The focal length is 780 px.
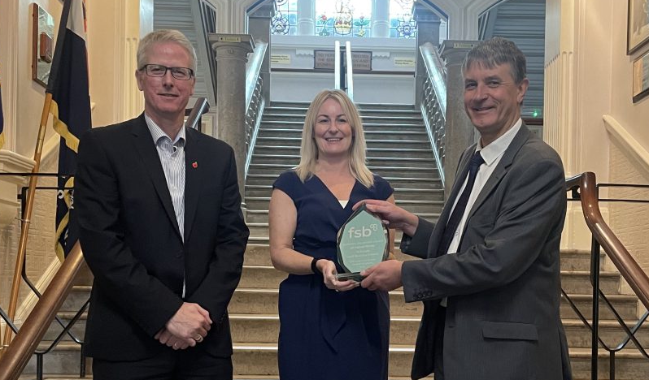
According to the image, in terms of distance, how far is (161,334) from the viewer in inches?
78.3

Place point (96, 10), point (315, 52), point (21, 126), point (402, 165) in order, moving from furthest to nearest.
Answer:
1. point (315, 52)
2. point (402, 165)
3. point (96, 10)
4. point (21, 126)

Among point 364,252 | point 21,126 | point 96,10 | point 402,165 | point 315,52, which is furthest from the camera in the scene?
point 315,52

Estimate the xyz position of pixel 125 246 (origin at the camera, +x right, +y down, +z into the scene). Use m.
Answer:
(-0.51, 0.14, 2.01)

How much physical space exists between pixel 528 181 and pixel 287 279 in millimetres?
998

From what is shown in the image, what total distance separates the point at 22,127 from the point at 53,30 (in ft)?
2.49

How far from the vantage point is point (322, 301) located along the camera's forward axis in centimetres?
250

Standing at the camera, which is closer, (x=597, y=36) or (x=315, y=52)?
(x=597, y=36)

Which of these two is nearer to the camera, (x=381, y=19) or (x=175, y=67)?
(x=175, y=67)

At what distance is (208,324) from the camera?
6.64ft

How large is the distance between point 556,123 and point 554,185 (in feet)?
13.3

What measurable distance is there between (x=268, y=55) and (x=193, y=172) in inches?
399

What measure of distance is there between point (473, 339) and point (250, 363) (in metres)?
2.45

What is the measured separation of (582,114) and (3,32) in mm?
3878

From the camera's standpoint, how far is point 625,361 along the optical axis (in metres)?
4.20

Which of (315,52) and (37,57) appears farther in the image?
(315,52)

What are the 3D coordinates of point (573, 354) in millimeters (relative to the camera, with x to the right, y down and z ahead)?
(1350, 892, 4158)

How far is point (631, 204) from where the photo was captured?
5.16 metres

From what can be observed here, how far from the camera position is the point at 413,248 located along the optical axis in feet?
8.03

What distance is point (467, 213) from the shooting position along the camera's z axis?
6.68ft

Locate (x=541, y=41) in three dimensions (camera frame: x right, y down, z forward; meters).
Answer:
(4.19, -2.87, 14.88)

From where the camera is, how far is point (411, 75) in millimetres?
16908

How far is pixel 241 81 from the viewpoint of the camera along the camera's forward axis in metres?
7.66
